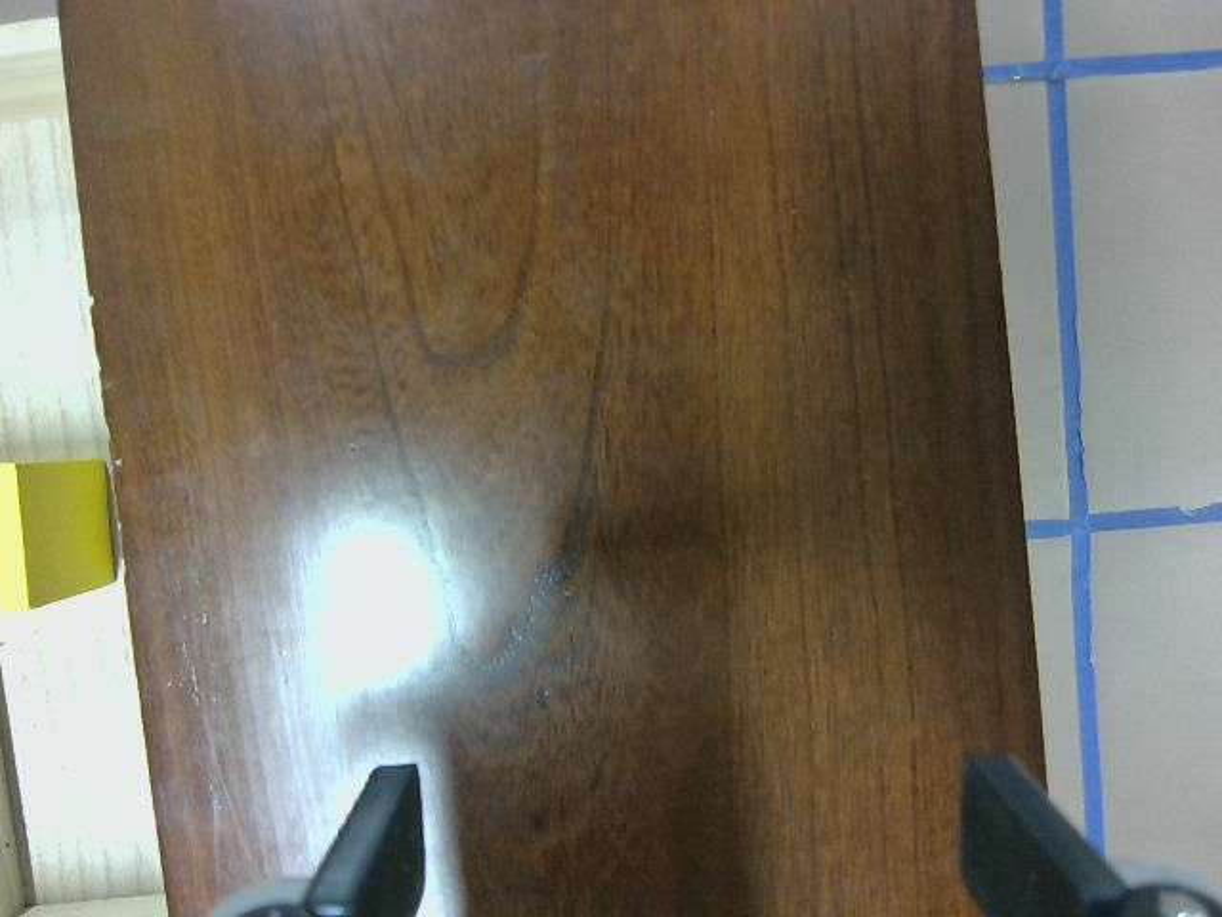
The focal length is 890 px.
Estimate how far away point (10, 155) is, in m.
0.360
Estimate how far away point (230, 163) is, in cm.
25.3
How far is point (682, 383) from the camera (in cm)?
26.1
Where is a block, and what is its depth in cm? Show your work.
Position in the image: (58, 545)
Edge pixels: (58, 463), (58, 598)
Size in pixels = 598 - 463 = 135 px
Real size ≈ 4.8 cm
Depth = focal length · real size / size in pixels = 890 · 4.8 / 135 = 31.6 cm
